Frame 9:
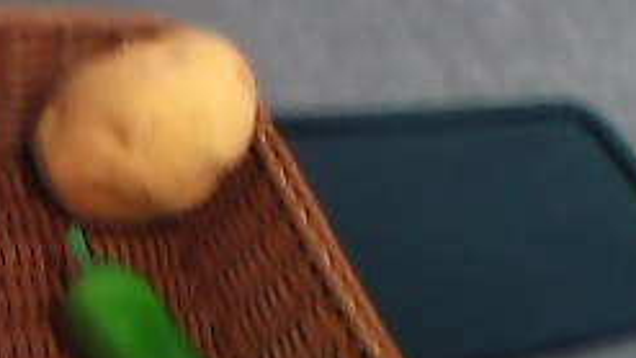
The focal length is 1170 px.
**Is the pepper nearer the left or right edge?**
left

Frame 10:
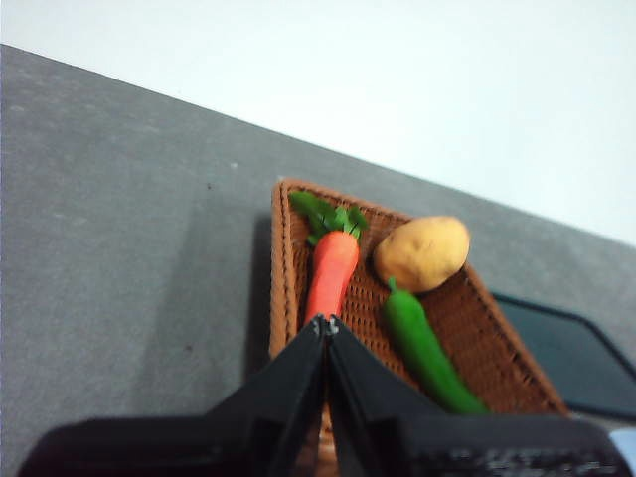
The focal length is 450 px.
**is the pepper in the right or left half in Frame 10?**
right

